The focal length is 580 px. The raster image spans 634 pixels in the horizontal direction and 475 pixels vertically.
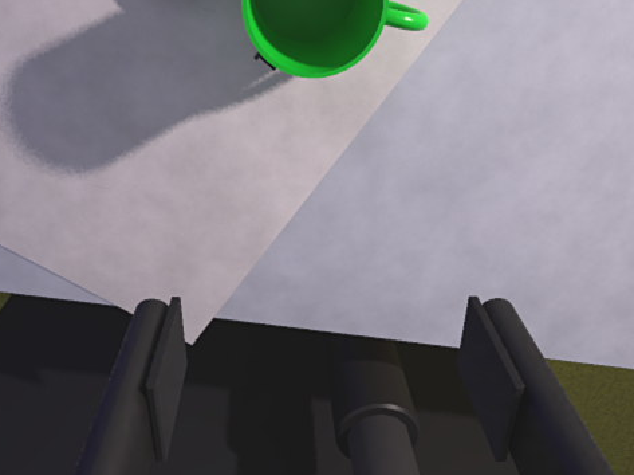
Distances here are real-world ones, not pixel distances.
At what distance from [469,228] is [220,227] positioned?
22.5cm

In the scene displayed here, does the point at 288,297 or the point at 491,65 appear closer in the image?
the point at 491,65

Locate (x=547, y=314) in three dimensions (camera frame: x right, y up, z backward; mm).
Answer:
(225, -75, -590)

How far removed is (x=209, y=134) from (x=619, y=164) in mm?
350

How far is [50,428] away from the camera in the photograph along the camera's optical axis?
2.371 ft

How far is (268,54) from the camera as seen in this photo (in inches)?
13.58

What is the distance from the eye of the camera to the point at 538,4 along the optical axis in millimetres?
450

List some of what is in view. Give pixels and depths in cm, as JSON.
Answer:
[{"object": "mug", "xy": [319, 0], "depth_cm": 43.1}]

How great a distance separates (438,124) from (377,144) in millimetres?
53

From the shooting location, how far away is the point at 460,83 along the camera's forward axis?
0.474 metres

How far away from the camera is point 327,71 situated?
0.349 meters

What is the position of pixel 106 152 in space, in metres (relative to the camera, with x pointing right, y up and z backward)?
(-0.176, 0.071, -0.478)

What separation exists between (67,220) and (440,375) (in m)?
0.679

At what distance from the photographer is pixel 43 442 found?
0.703 metres

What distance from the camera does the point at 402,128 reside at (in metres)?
0.488

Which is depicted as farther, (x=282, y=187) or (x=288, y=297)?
(x=288, y=297)

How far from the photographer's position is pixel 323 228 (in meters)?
0.527
